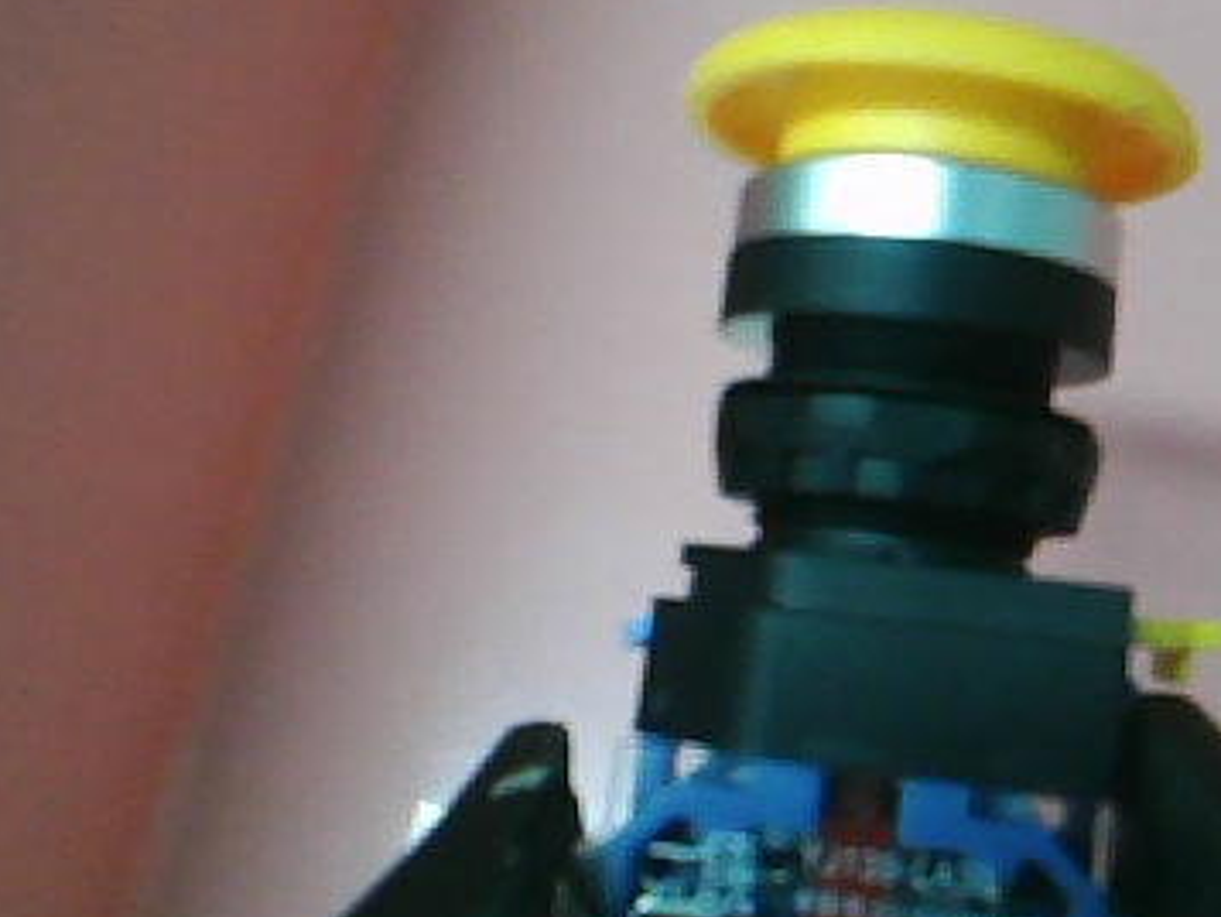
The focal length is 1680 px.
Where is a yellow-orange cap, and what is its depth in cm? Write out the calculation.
Location: (959, 87)
Edges: (693, 72), (1187, 122)
Apparent size = sqrt((1187 - 693)**2 + (122 - 72)**2) = 497 px
Actual size ~ 3.3 cm
Depth = focal length * actual size / apparent size = 1680 * 3.3 / 497 = 11.2 cm
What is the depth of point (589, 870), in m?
0.103
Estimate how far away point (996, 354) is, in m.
0.107
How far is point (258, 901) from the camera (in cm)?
21.0
